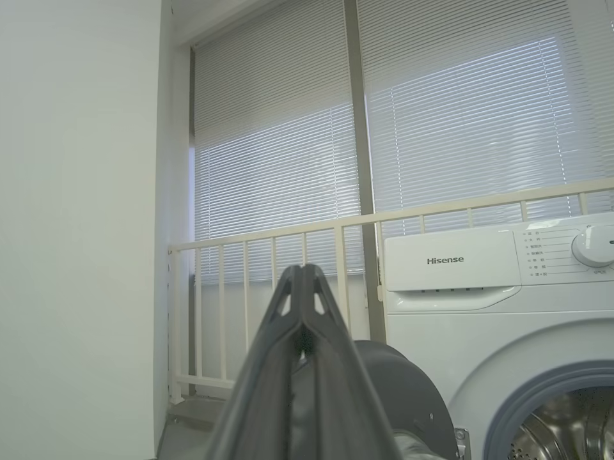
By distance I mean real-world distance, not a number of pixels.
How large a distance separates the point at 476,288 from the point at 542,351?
12.1cm

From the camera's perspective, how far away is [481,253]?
0.51 metres

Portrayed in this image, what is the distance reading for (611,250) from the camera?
0.44m

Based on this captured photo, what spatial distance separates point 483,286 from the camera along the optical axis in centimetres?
49.9

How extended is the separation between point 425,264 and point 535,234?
0.17 m

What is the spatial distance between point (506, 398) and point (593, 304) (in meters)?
0.18

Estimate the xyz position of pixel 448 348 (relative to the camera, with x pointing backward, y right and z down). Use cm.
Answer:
(-50.5, 22.8, 19.2)

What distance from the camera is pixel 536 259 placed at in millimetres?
478

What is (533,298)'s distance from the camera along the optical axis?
1.540 ft

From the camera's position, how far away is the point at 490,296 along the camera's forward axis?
0.49 metres

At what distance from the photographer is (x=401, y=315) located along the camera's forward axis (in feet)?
1.78

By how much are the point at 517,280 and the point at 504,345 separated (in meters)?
0.10

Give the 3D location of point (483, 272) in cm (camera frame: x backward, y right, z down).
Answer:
(-50.3, 28.5, 6.9)

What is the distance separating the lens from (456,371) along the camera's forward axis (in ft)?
1.62

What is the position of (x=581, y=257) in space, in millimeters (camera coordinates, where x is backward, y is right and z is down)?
(-452, 404, 40)

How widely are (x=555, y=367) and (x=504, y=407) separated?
0.309 ft

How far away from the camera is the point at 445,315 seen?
20.26 inches
